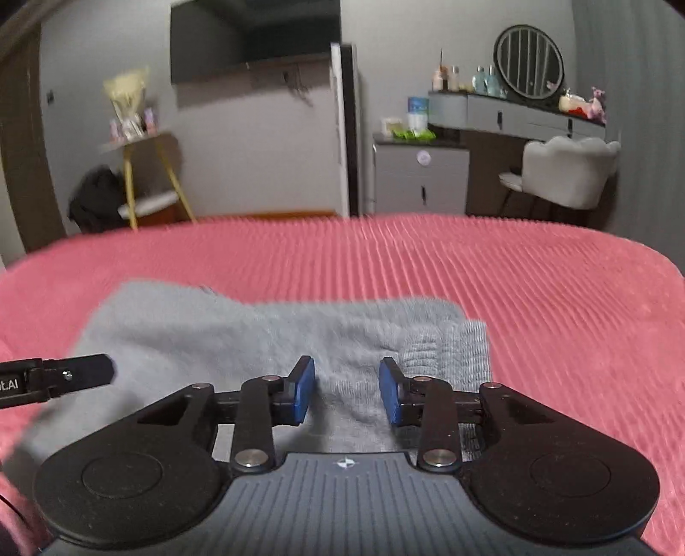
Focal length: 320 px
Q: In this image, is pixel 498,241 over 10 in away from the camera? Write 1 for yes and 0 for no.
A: 1
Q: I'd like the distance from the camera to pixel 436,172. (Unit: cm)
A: 120.4
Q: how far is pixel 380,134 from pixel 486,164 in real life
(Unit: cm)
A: 50.2
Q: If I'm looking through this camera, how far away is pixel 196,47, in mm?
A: 1192
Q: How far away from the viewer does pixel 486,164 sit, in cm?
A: 121.9
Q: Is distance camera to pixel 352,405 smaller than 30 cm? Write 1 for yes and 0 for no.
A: 1
